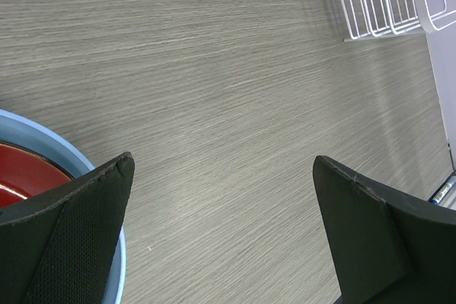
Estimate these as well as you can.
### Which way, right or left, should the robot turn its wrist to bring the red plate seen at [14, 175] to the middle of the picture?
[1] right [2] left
2

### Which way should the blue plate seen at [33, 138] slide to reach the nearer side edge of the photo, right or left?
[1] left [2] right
1

